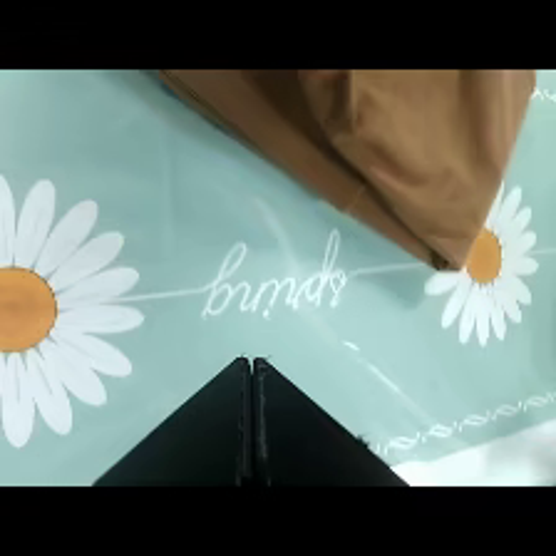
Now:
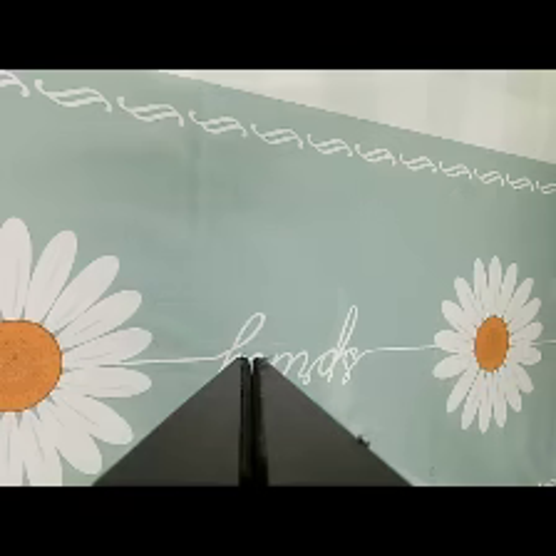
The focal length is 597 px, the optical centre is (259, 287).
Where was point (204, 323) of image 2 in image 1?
[188, 258]
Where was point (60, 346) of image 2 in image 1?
[53, 289]
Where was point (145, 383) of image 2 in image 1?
[137, 318]
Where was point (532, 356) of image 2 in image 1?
[528, 266]
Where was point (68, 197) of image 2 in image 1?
[41, 149]
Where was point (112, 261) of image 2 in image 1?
[92, 206]
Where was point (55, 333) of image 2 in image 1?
[47, 278]
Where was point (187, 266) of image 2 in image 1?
[165, 205]
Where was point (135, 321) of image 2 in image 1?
[120, 261]
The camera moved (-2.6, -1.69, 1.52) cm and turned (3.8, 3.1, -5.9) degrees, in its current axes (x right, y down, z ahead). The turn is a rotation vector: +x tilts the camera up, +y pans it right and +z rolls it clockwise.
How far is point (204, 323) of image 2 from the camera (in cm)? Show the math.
Match in image 1: (188, 258)
Lens distortion: small
Without the rotation = (188, 258) rotated by (-3.8, -3.1, 5.9) degrees = (157, 289)
Shift in x = 157 − 204 = -47 px
Pixels from centre = 157 − 259 = -102 px
Depth = (focal length × move right − pixels from centre × move ahead) ÷ shift = (597 × (-2.6) − (-102) × 1.52) ÷ (-47) = (-1552.2 − (-155.04)) ÷ (-47) = -1397.16 ÷ (-47) = 29.7 cm
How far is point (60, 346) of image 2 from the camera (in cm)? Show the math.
Match in image 1: (53, 289)
Lens distortion: small
Without the rotation = (53, 289) rotated by (-3.8, -3.1, 5.9) degrees = (15, 306)
Shift in x = 15 − 60 = -45 px
Pixels from centre = 15 − 259 = -244 px
Depth = (focal length × move right − pixels from centre × move ahead) ÷ shift = (597 × (-2.6) − (-244) × 1.52) ÷ (-45) = (-1552.2 − (-370.88)) ÷ (-45) = -1181.32 ÷ (-45) = 26.3 cm
